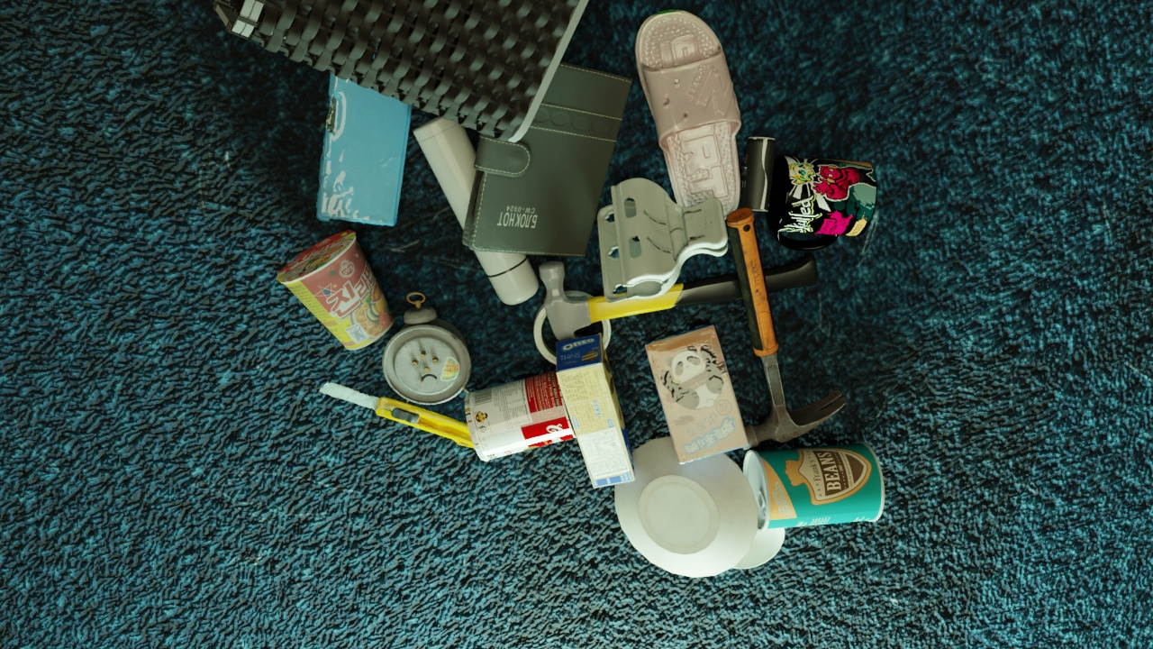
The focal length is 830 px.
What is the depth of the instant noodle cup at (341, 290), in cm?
94.4
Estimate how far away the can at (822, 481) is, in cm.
103.2
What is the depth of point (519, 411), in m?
0.958
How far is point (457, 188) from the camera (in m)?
0.905
